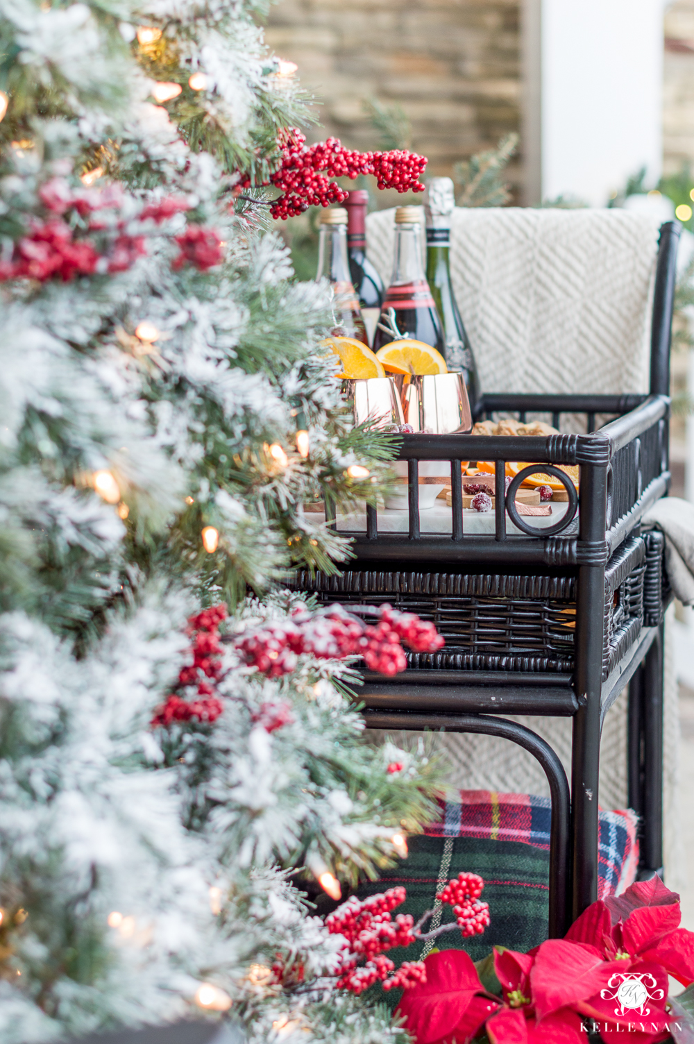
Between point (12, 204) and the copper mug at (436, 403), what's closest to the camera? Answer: Point (12, 204)
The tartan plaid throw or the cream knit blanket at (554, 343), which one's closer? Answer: The tartan plaid throw
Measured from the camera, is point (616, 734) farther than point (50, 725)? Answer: Yes
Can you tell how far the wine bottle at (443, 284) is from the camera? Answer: ~190 centimeters
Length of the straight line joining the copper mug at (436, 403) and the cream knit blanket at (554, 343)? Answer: ~60 centimeters
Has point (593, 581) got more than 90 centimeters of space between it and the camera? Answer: Yes
